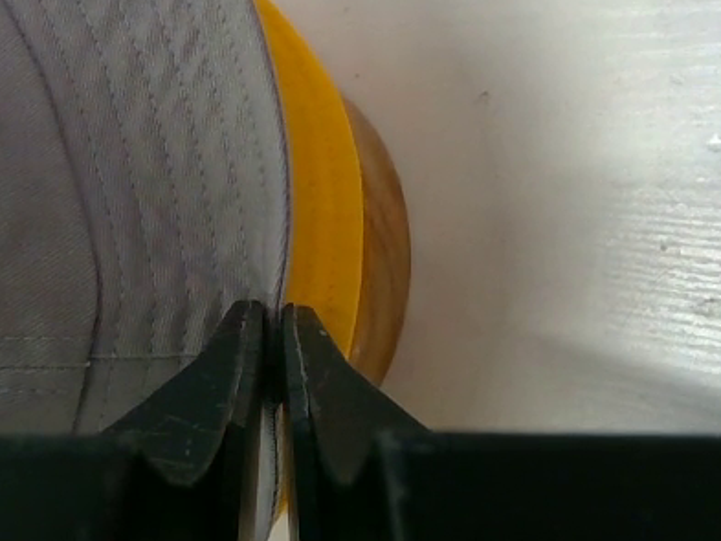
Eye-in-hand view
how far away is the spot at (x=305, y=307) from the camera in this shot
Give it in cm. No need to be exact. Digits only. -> 14
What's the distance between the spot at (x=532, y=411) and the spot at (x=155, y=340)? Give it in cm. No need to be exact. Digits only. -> 11
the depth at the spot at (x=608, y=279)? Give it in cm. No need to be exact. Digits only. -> 19
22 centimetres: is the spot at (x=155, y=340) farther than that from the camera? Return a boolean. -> false
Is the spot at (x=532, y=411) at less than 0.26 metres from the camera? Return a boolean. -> true
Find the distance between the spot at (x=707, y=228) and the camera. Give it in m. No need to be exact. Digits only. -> 0.18
